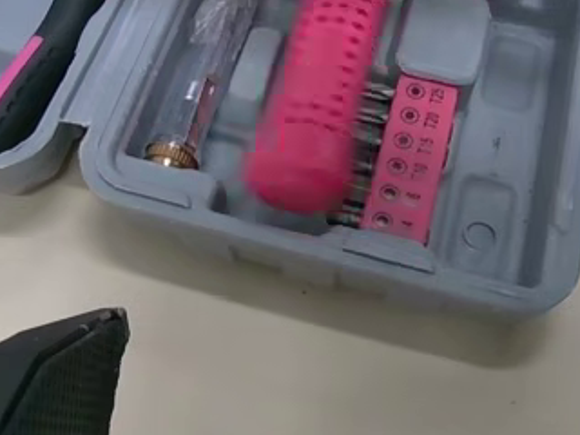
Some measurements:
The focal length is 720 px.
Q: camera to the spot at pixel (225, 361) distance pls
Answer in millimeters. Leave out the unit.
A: 170
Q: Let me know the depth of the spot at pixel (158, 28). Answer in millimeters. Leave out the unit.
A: 185
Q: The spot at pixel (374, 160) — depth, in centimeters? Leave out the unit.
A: 17.9
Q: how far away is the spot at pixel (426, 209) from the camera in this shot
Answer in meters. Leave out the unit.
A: 0.166
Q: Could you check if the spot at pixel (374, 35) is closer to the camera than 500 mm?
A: Yes.
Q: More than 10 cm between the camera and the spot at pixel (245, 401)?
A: Yes.
